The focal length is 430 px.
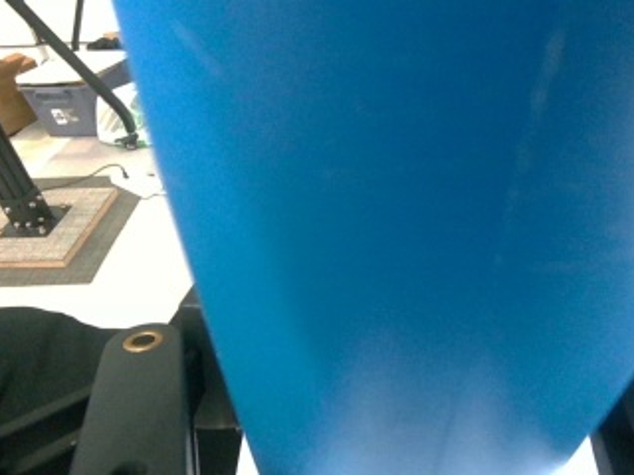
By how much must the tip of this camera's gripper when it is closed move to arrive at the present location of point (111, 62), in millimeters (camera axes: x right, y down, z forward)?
(-1264, -1079, 2562)

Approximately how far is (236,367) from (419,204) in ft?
0.12

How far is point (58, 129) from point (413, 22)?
312.6cm

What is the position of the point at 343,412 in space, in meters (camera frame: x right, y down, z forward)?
(0.004, 0.025, 0.060)

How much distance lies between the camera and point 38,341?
0.33m

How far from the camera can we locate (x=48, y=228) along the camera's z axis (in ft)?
5.76

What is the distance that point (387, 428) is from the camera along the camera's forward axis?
6.2 cm

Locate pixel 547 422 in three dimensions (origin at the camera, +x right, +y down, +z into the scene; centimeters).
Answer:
(3.5, 2.8, 6.3)

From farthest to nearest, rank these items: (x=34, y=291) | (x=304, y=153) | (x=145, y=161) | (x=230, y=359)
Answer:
(x=145, y=161) > (x=34, y=291) > (x=230, y=359) > (x=304, y=153)

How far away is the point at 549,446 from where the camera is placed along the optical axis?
0.220 feet

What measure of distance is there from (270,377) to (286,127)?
35 mm

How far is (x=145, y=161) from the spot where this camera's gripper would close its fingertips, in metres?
2.27

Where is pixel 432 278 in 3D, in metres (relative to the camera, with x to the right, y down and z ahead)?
(0.013, 0.005, 0.048)

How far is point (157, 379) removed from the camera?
2.71 inches

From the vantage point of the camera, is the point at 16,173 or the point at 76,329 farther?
the point at 16,173

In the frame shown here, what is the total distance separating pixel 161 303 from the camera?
1334 millimetres

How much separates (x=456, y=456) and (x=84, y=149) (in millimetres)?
2737

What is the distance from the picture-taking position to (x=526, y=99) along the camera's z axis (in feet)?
0.12

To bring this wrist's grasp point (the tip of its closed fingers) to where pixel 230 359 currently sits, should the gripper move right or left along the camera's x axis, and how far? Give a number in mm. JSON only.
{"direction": "left", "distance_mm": 26}

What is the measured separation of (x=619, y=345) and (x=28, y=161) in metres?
2.86

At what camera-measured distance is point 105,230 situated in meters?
1.72

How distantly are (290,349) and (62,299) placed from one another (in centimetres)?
160.7

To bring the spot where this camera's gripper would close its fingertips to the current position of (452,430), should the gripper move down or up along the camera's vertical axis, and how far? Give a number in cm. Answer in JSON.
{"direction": "down", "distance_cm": 2.2}

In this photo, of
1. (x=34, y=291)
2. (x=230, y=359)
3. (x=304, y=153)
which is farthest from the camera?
(x=34, y=291)

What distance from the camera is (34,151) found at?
250.0 centimetres

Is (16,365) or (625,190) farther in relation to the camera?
(16,365)

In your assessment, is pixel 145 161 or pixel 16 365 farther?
pixel 145 161
